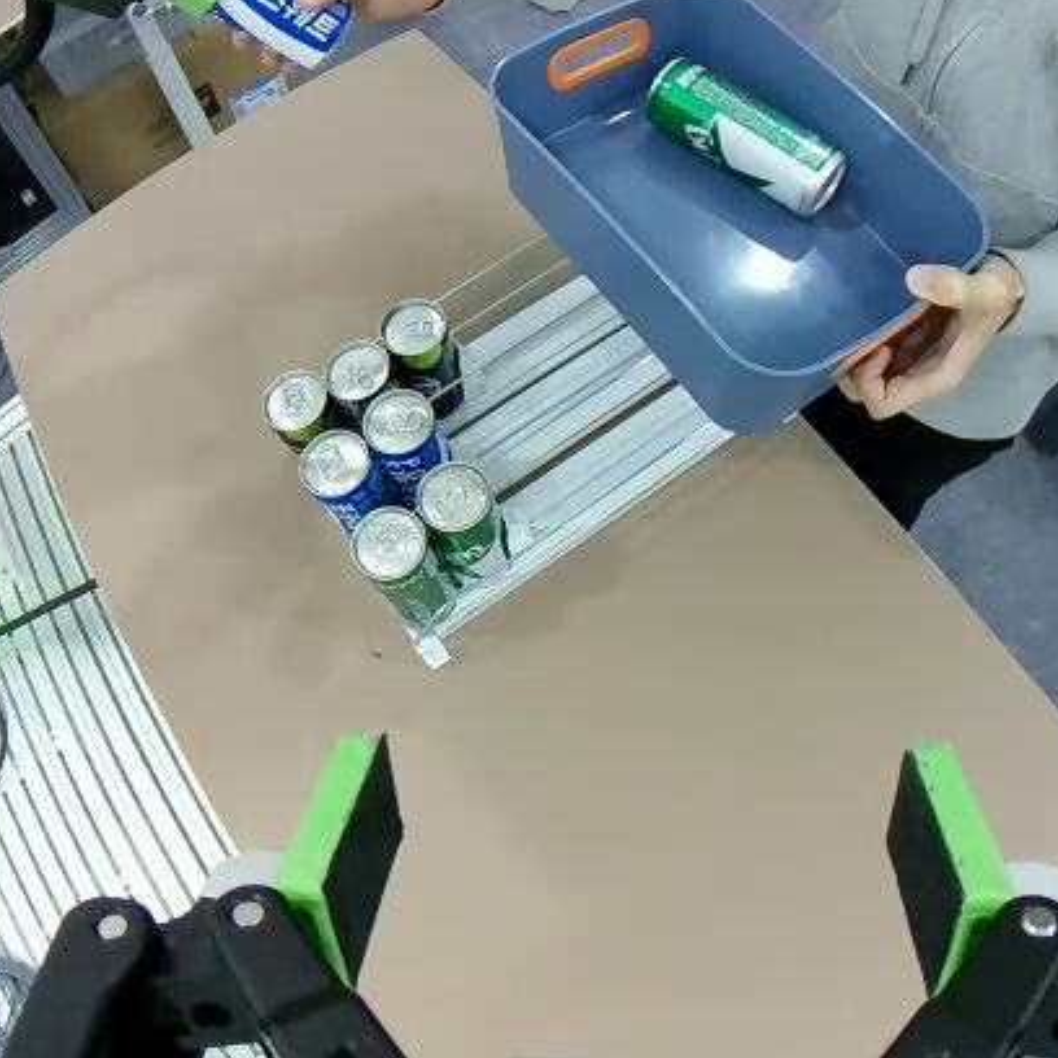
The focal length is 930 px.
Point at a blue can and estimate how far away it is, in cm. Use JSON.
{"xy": [403, 434], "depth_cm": 64.1}
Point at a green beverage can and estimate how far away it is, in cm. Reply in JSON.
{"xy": [460, 512], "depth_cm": 62.1}
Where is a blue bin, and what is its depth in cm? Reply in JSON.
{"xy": [753, 299], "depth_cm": 58.4}
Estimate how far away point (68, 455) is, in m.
0.795
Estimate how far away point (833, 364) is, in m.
0.493
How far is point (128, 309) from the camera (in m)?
0.856
